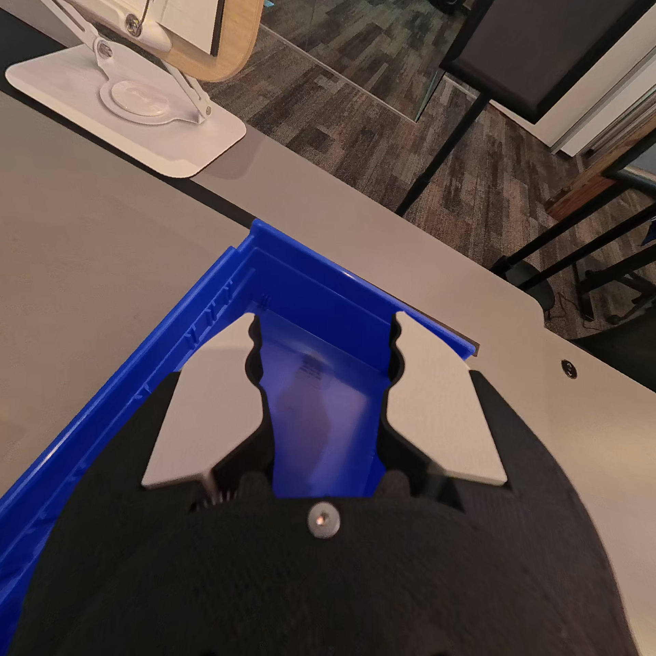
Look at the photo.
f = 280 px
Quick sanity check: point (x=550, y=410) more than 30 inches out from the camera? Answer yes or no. No
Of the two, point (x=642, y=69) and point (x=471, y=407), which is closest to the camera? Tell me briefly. Point (x=471, y=407), by the look of it.
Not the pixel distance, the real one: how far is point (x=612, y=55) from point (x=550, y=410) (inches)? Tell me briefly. Estimated: 150.5 inches.
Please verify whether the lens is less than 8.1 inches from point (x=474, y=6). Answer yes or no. No
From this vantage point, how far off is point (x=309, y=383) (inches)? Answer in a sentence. Point (x=309, y=383) sits about 11.0 inches away.
